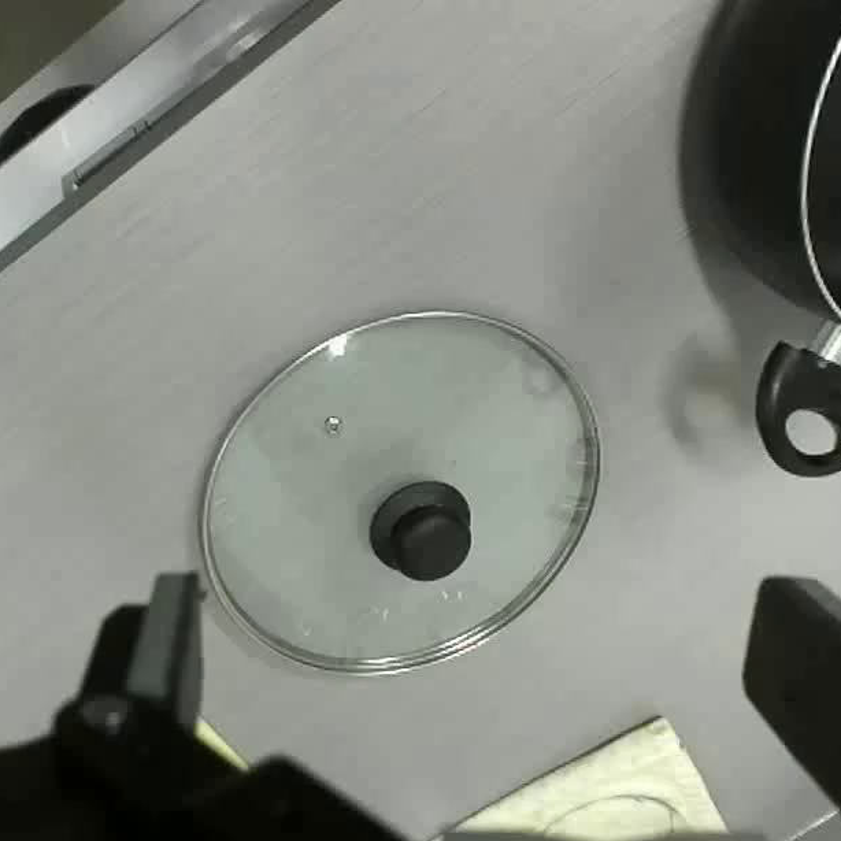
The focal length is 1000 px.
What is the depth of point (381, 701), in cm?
69.0
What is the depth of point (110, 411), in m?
0.543
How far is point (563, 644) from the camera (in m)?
0.696
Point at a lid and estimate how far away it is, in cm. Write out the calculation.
Position in the image: (406, 463)
Edges: (256, 636), (545, 347)
Apparent span = sqrt((545 - 256)^2 + (636 - 347)^2) = 409 px
Actual span: about 24.9 cm
Depth = focal length * actual span / apparent span = 1000 * 24.9 / 409 = 60.9 cm
